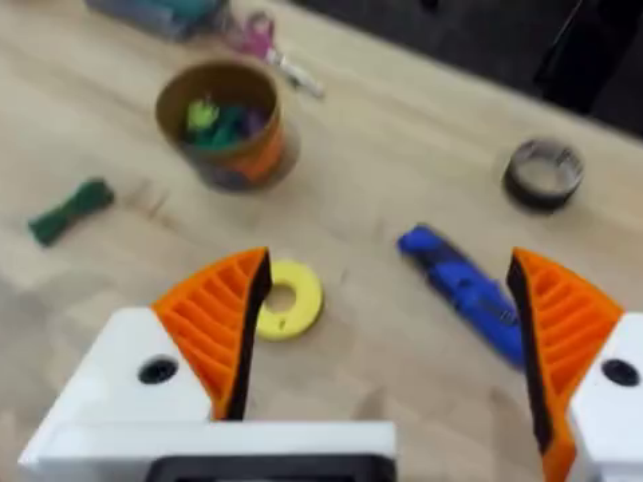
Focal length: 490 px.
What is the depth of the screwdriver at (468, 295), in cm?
52.1
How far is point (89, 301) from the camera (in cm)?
54.3
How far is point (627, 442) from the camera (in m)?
0.100
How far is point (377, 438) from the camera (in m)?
0.096
